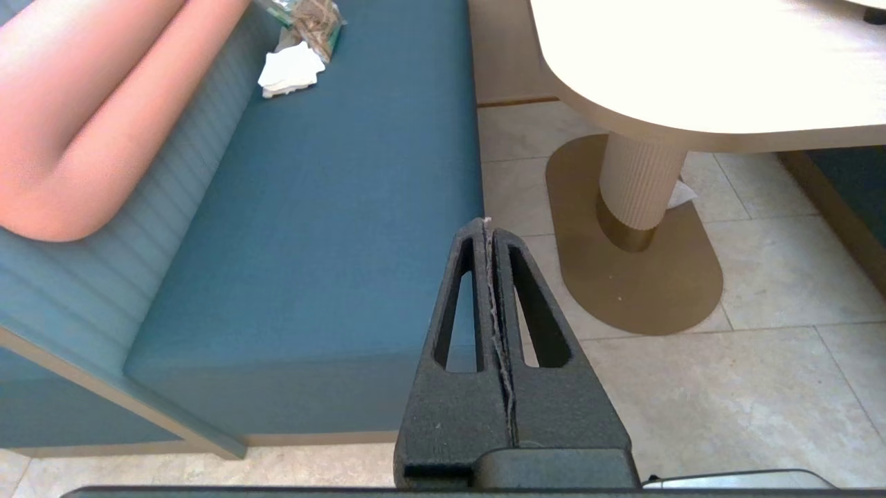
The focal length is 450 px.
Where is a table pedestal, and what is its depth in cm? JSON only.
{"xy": [641, 270], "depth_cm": 115.7}
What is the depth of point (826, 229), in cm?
117.8
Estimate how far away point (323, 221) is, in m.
0.713
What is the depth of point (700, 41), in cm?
43.0
